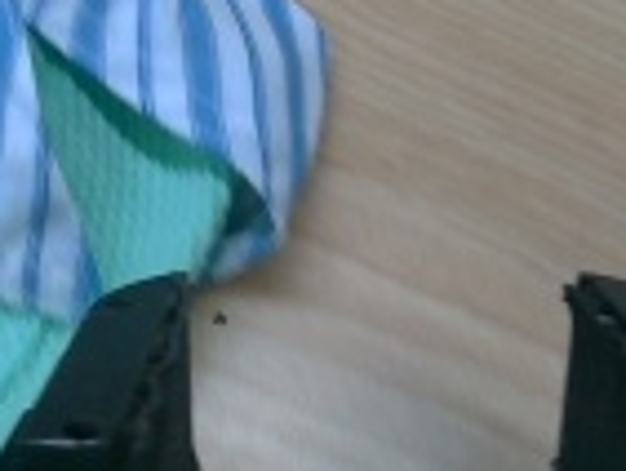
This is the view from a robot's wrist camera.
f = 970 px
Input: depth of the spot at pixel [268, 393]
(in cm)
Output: roughly 13.2 centimeters
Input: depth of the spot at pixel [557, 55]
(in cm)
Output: roughly 15.9 centimeters
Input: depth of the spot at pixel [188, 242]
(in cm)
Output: roughly 13.3 centimeters
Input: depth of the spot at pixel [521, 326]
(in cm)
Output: roughly 13.7 centimeters
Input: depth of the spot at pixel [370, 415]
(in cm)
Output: roughly 13.1 centimeters
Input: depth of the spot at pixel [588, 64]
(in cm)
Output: roughly 15.8 centimeters
